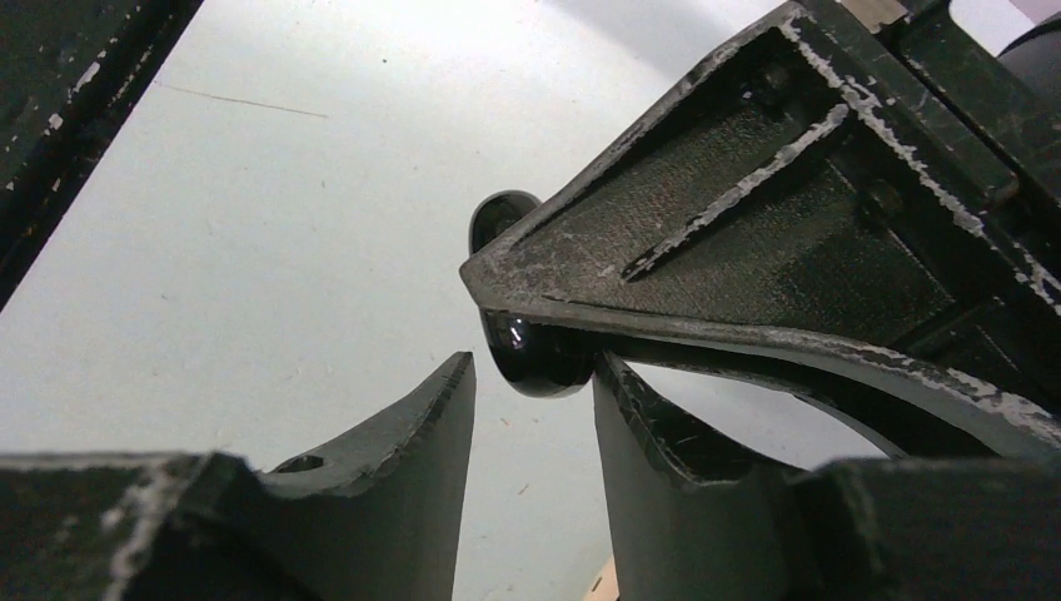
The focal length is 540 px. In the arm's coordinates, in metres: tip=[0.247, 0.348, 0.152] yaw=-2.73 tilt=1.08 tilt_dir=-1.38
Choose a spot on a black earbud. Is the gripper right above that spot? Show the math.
Black earbud: at (543, 357)
Spot straight below the gripper: (533, 364)
Gap right in the picture ≈ -0.006 m
Gap up in the picture ≈ 0.001 m
Picture right, in the arm's axes = (cos(yaw), sin(yaw)) = (cos(-2.73), sin(-2.73)) = (-0.916, -0.400)
Picture up, in the arm's axes = (-sin(yaw), cos(yaw)) = (0.400, -0.916)
Move = gap right × picture right + gap up × picture up = -0.006 × (-0.916, -0.400) + 0.001 × (0.400, -0.916) = (0.006, 0.001) m
Goal = tip + move = (0.247, 0.348) + (0.006, 0.001) = (0.253, 0.349) m
Distance to move = √(0.006² + 0.001²) = 0.006 m
Lined up (within 0.02 m)? 0.006 < 0.02, so yes
